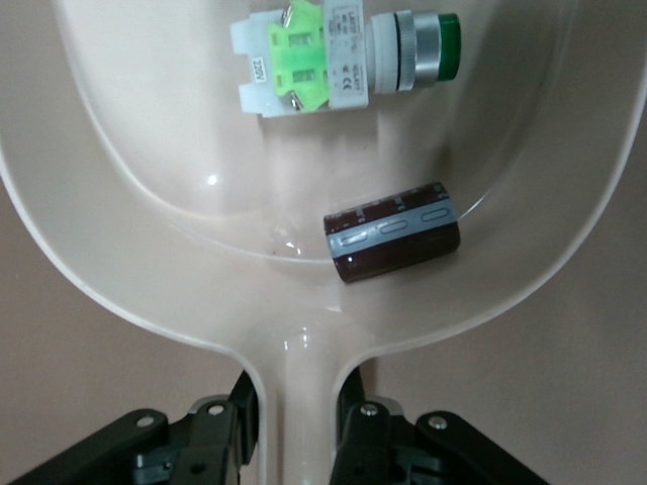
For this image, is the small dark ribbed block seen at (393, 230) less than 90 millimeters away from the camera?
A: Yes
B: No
B

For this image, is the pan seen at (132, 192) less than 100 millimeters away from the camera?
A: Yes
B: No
B

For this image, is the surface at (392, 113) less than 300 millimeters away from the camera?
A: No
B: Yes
B

